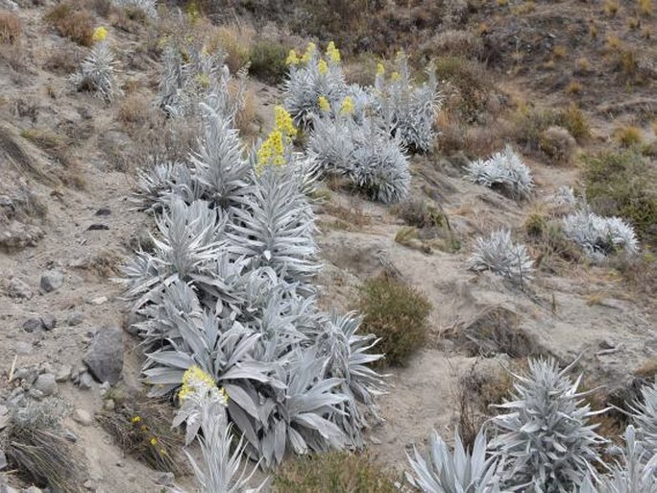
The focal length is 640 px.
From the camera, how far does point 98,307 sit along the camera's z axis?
157 inches

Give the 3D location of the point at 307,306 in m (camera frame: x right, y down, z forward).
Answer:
(-0.14, 0.41, 4.42)

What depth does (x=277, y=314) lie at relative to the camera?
4066 millimetres

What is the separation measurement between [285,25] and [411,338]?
12.8 metres

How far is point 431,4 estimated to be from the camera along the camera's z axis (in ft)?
57.0

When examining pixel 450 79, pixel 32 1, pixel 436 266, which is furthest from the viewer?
pixel 450 79

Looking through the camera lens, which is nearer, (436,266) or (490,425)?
(490,425)

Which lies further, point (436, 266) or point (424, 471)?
point (436, 266)

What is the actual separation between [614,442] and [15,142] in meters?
4.93

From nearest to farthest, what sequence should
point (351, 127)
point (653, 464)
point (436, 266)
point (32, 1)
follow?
point (653, 464), point (436, 266), point (351, 127), point (32, 1)

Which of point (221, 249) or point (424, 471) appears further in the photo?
point (221, 249)

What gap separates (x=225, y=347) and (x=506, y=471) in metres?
1.73

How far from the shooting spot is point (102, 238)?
4.75 meters

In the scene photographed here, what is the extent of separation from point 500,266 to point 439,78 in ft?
23.8

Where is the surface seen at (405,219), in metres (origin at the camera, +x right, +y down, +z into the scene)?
(0.87, -0.30, 7.26)

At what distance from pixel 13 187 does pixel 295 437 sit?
2.90 meters

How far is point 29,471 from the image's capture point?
8.85ft

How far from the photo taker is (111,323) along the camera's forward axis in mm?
3882

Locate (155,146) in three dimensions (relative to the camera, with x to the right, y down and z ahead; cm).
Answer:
(-160, -92, 592)

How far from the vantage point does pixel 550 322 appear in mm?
5658

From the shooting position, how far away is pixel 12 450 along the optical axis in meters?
2.71

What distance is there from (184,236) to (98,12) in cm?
771

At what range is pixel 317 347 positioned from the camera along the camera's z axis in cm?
395
